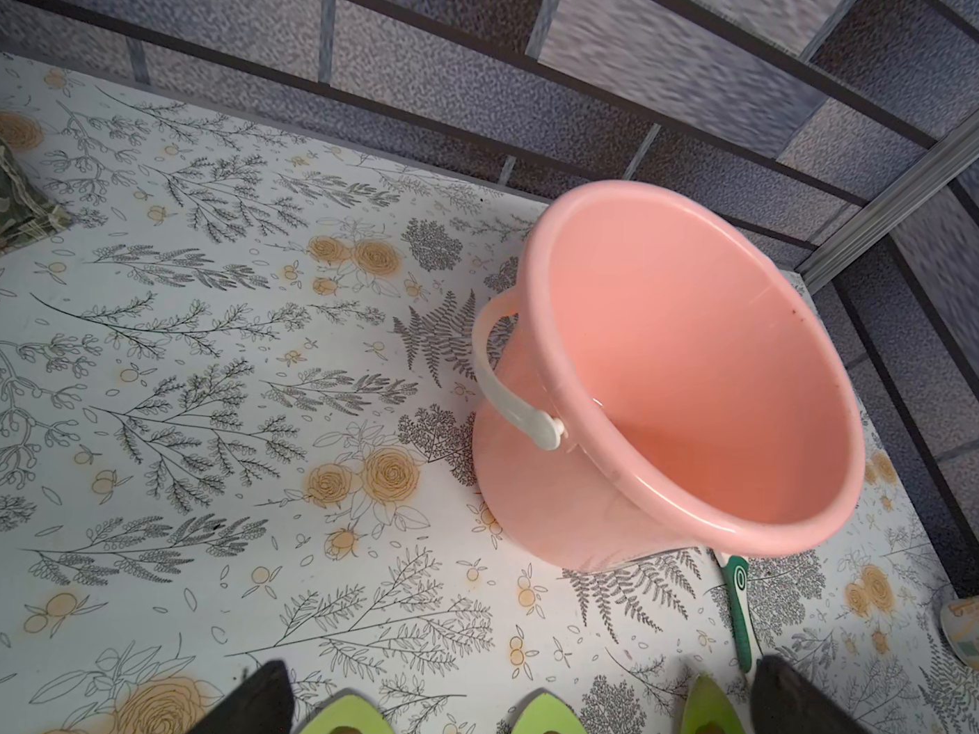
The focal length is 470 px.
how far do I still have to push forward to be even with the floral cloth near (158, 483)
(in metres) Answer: 0.170
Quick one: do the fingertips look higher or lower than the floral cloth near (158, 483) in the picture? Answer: lower
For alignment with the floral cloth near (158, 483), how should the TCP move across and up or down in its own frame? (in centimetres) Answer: left 21.3, down 7.3
